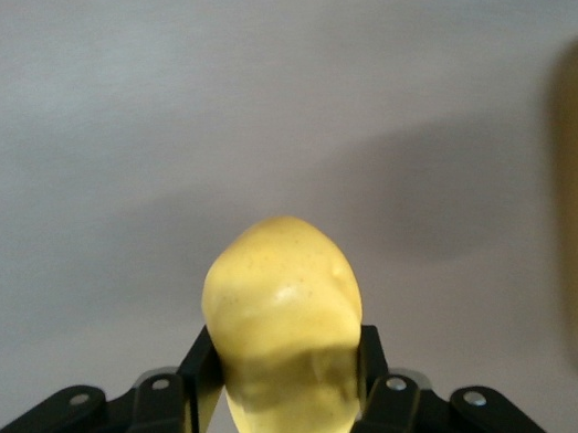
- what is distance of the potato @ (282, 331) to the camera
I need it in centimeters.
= 14.0
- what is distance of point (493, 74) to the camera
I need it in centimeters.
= 24.3
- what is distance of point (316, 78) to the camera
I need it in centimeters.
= 25.2
